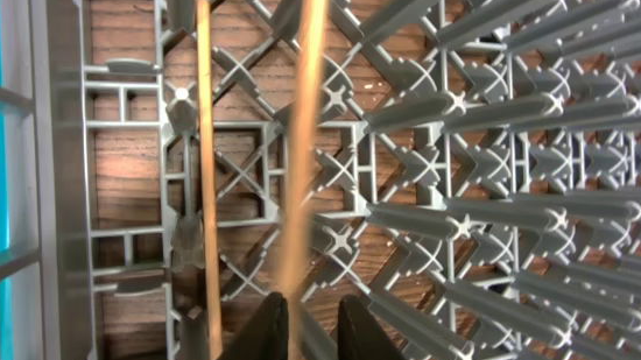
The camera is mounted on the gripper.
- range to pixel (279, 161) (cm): 21
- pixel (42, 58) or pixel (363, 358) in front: pixel (363, 358)
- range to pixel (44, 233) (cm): 14
